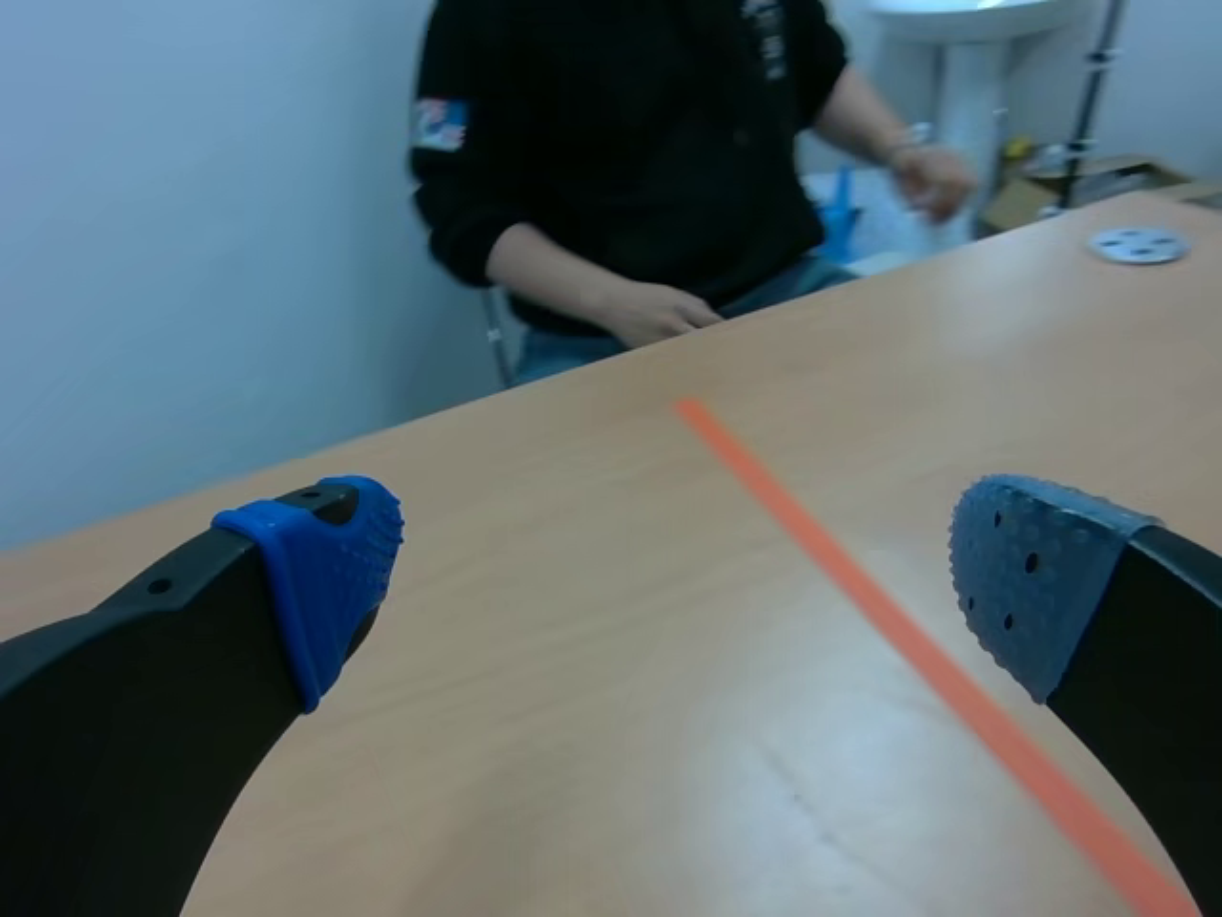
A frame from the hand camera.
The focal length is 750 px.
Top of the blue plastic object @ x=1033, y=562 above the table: 26.4 cm
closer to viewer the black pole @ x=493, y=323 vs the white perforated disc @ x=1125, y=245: The white perforated disc
